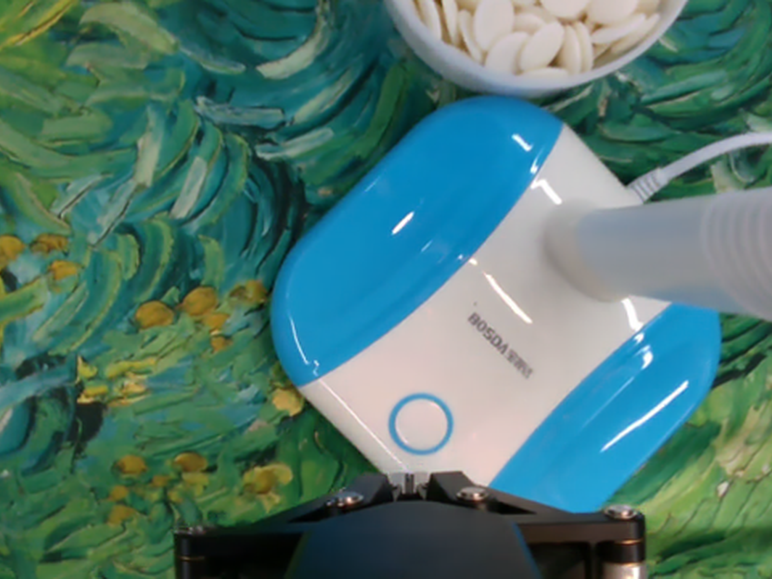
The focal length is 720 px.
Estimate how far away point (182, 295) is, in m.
0.318
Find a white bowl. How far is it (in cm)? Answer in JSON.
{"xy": [447, 47], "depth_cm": 27.3}
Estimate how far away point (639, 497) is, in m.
0.340
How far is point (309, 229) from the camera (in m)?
0.309
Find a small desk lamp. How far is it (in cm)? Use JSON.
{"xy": [475, 306], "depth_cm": 30.1}
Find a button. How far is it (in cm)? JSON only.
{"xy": [420, 427], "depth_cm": 30.4}
